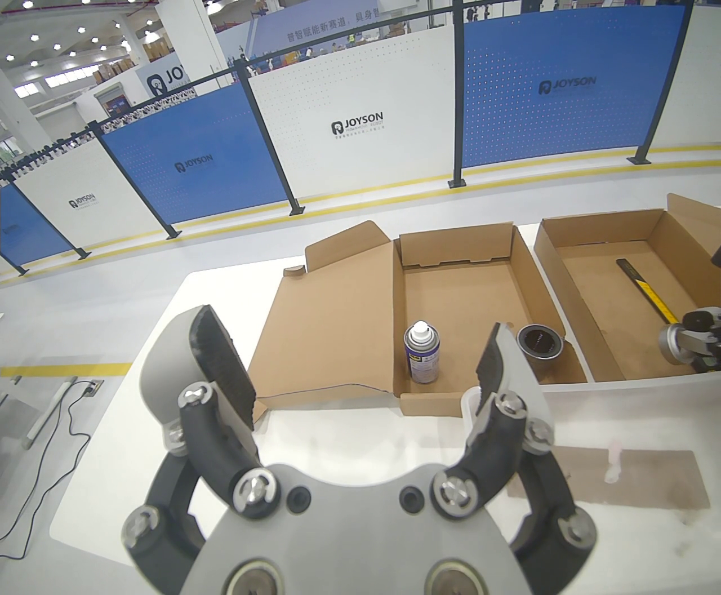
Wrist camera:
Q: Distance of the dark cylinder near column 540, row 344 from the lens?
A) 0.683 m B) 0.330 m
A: B
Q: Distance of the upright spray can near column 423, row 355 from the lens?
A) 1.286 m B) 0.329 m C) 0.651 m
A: B
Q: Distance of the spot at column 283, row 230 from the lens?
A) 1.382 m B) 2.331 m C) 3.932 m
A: B
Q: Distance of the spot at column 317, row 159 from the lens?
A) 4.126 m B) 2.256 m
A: B
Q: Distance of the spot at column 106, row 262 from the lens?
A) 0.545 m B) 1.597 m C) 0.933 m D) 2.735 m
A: D
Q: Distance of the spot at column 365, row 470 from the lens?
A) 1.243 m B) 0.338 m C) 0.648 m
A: B
